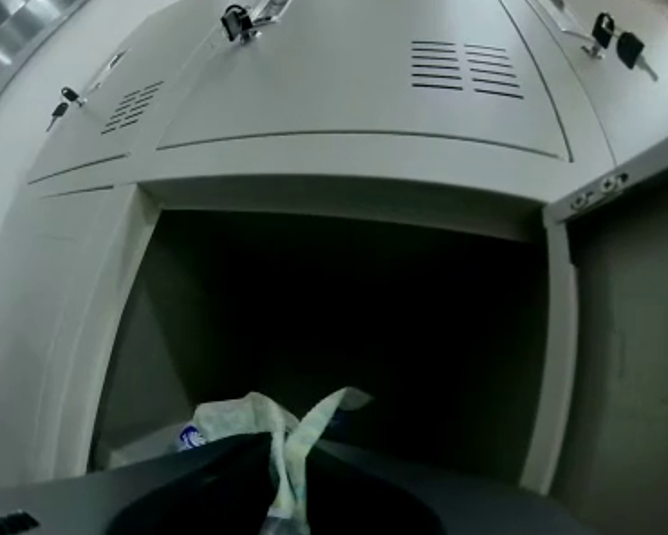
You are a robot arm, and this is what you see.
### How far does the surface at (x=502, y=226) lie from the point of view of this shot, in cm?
Looks like 13.0 centimeters.

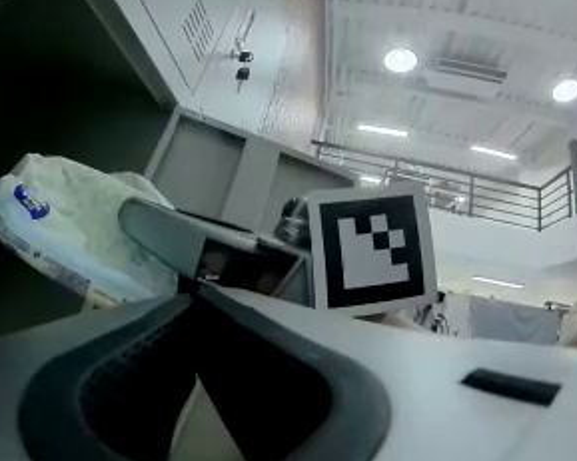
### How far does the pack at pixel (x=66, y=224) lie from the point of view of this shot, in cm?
Looks like 16.6 centimeters.

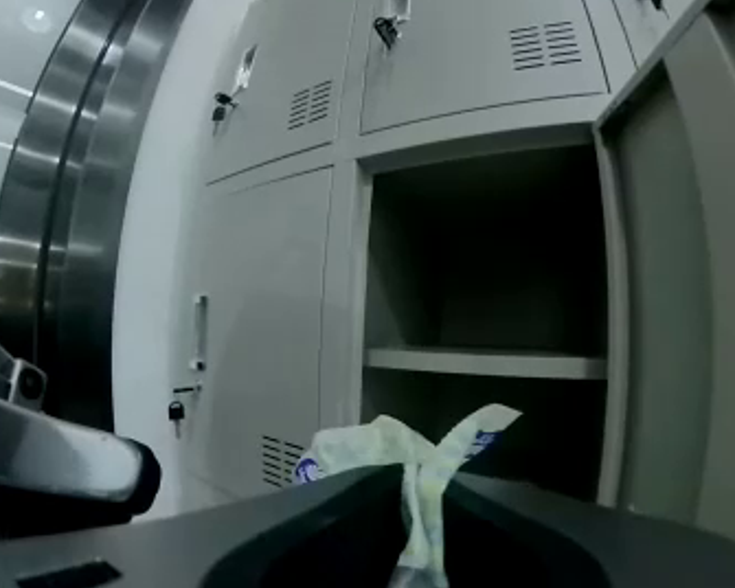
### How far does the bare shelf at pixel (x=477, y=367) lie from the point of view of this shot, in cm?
Looks like 31.5 centimeters.

